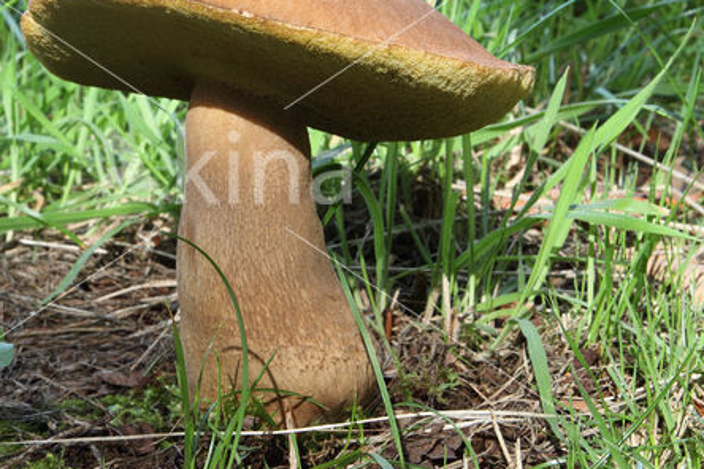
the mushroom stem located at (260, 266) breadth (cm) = 4.4
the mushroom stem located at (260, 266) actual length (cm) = 10.4
